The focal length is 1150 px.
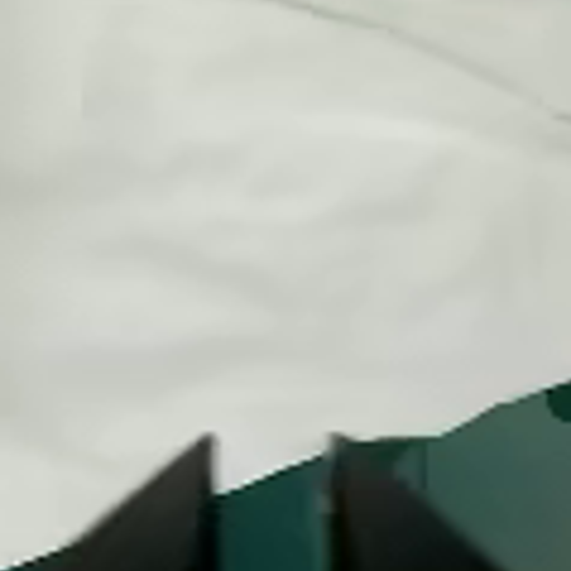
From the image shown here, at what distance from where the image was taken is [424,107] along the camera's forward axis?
411mm

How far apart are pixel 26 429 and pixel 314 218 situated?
12.2 centimetres

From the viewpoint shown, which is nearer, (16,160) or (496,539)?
(16,160)

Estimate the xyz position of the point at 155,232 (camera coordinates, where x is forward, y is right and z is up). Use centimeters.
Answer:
(33.8, -3.8, 1.5)

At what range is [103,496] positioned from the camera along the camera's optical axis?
1.131ft

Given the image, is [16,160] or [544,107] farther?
[544,107]

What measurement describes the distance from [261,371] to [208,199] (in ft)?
0.21

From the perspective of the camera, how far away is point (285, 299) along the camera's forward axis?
383 mm

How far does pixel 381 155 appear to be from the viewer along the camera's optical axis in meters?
0.40

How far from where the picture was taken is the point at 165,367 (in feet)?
1.15

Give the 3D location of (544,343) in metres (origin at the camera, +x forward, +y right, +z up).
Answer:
(0.513, 0.115, -0.026)

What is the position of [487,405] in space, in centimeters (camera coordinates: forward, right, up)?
(49.0, 8.5, -5.1)

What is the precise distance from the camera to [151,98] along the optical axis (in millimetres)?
327

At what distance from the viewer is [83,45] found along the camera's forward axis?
30.5 centimetres

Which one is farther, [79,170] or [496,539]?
[496,539]

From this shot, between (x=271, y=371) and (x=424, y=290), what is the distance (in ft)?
0.28

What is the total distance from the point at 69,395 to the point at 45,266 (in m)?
0.04

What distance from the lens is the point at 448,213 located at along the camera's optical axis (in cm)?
43.9

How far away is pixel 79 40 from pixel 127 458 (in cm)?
12.5

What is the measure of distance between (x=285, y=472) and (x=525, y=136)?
6.63 inches

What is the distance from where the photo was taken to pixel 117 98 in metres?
0.32
